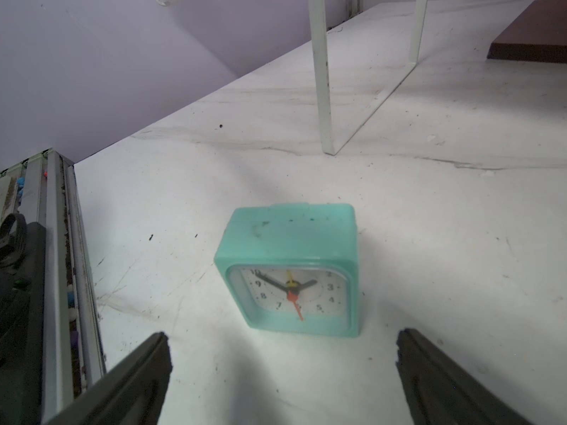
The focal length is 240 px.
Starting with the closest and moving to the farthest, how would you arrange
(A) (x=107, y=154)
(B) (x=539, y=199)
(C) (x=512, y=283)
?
(C) (x=512, y=283)
(B) (x=539, y=199)
(A) (x=107, y=154)

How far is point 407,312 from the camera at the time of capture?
5.09 inches

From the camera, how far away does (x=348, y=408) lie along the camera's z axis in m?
0.109

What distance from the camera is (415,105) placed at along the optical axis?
25.4 centimetres

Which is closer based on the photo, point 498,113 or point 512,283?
point 512,283

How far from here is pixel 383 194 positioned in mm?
185

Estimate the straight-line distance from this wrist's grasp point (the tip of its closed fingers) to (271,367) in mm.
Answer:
41

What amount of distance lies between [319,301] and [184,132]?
308 mm

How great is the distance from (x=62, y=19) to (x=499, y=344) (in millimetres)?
553

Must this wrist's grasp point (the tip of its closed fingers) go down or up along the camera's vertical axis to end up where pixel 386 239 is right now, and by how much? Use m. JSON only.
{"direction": "up", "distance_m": 0.032}

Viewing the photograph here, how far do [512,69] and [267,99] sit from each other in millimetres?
289

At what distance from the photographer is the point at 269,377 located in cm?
12.3

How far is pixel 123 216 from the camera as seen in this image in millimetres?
237

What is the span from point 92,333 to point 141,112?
39.0 centimetres

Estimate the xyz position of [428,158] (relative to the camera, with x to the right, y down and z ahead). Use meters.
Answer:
(0.121, -0.042, 0.199)

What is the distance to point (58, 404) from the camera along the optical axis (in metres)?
0.133

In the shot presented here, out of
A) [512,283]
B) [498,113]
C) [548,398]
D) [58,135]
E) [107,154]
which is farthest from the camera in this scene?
[58,135]

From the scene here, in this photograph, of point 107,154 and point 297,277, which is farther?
point 107,154

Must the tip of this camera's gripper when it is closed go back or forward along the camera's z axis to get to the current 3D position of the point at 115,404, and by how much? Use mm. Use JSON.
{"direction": "back", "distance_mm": 25}

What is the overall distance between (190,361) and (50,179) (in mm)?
352

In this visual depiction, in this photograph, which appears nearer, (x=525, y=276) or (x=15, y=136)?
(x=525, y=276)

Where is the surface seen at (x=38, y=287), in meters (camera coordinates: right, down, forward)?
(-0.194, 0.055, 0.188)

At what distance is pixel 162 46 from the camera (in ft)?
1.341

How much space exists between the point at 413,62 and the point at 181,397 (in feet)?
1.324

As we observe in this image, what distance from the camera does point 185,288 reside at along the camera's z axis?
0.168 meters

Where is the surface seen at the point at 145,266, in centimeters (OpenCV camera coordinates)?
(-10.9, 4.0, 18.9)

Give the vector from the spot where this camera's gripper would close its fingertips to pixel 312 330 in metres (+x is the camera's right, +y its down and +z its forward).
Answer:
(0.015, 0.010, 0.032)
